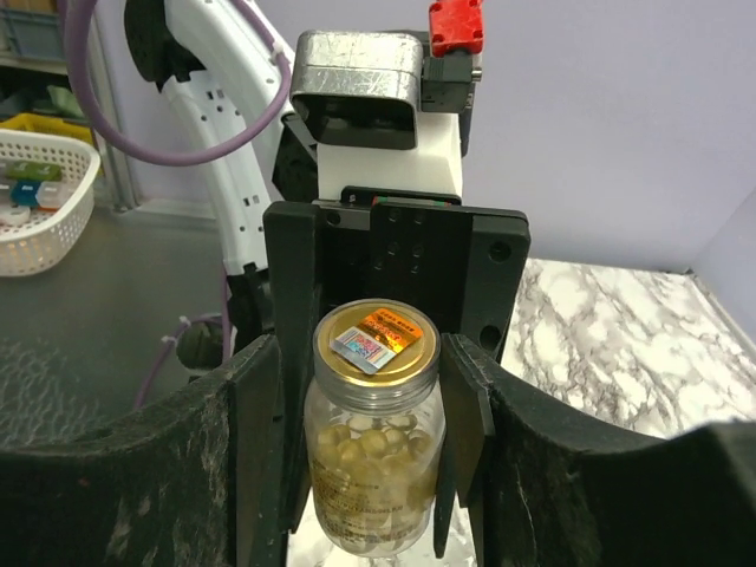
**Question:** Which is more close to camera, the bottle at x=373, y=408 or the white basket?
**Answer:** The bottle is closer.

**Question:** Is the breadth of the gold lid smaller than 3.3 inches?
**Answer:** Yep.

